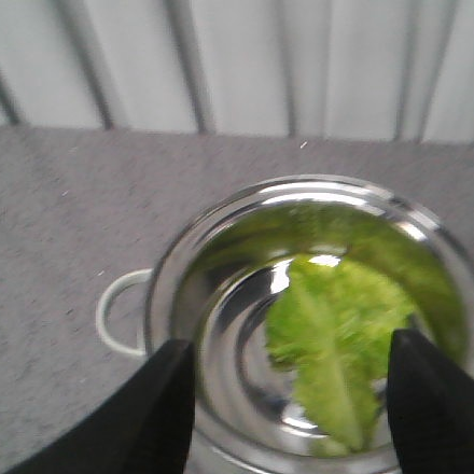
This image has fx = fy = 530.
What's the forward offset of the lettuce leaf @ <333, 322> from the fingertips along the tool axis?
The lettuce leaf @ <333, 322> is 259 mm ahead.

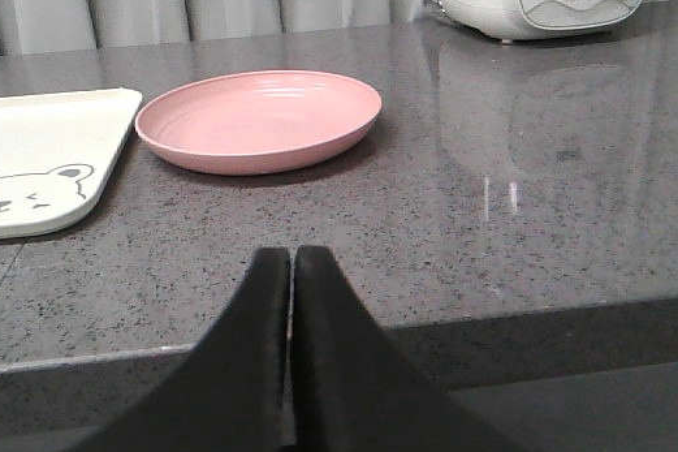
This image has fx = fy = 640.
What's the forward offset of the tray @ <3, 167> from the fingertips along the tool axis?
The tray @ <3, 167> is 359 mm ahead.

